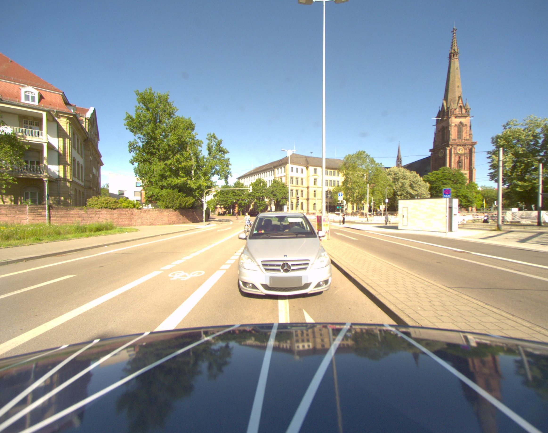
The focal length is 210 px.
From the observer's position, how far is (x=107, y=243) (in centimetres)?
1273

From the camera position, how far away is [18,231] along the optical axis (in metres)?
12.4

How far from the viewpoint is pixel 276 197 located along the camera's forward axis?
66.9m

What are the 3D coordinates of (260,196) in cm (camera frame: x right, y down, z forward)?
(-479, -718, 7850)

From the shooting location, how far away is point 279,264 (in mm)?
3668

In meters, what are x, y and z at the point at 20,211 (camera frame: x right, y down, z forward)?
(-22.43, -0.44, 19.26)

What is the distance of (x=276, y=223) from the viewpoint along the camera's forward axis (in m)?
5.19

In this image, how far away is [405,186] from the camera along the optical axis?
63480 mm

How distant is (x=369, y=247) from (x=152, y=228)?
22.4 metres

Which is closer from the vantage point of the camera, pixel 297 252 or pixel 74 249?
pixel 297 252

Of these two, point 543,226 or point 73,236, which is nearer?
point 73,236

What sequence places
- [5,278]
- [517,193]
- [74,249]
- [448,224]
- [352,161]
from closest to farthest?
1. [5,278]
2. [74,249]
3. [448,224]
4. [517,193]
5. [352,161]

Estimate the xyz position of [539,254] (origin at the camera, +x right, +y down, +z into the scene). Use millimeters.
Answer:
(10871, 1555, 8621)

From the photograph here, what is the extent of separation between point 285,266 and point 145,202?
6322 centimetres

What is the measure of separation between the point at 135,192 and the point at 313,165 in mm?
65867

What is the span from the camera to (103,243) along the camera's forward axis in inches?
495

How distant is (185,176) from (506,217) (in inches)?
1936

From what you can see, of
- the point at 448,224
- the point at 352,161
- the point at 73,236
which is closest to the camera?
the point at 73,236

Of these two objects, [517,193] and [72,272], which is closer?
[72,272]

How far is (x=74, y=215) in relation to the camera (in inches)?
856

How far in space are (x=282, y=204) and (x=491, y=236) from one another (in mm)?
57644

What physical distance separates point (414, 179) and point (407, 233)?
187ft

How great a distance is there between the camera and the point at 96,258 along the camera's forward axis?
9.02 meters
